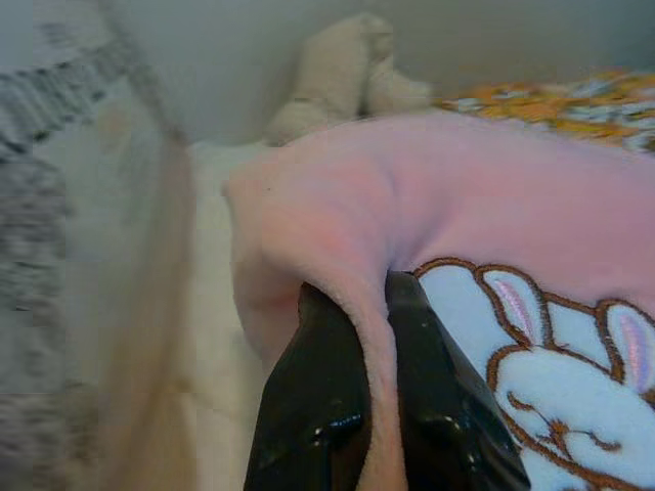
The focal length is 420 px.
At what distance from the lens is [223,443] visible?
1.217ft

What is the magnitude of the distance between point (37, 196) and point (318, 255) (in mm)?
330

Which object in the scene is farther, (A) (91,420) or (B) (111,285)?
(B) (111,285)

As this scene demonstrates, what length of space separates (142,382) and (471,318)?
1.192 feet

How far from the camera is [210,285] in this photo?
0.58m

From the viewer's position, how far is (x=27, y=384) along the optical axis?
23.2 cm

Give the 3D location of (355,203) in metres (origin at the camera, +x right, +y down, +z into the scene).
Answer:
(0.006, -0.010, 0.100)

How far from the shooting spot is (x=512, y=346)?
0.345ft

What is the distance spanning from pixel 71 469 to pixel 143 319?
21.6cm

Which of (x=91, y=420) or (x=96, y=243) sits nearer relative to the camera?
(x=91, y=420)

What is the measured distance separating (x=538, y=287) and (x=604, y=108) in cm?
126.6

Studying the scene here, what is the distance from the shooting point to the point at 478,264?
0.12 meters

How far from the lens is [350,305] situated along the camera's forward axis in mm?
67

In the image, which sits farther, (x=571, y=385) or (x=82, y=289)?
(x=82, y=289)

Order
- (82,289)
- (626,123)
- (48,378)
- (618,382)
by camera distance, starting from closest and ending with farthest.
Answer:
(618,382)
(48,378)
(82,289)
(626,123)

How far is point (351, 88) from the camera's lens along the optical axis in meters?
1.10

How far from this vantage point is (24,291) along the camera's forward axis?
0.26 m

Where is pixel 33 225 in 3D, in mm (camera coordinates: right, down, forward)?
(-212, -15, 296)

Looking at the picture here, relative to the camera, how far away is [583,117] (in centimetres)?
106.5

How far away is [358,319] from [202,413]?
39.0cm

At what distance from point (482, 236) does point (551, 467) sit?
57 millimetres

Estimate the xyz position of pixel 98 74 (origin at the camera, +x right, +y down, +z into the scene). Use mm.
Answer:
(-345, -255, 614)

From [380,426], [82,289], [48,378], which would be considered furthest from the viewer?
[82,289]
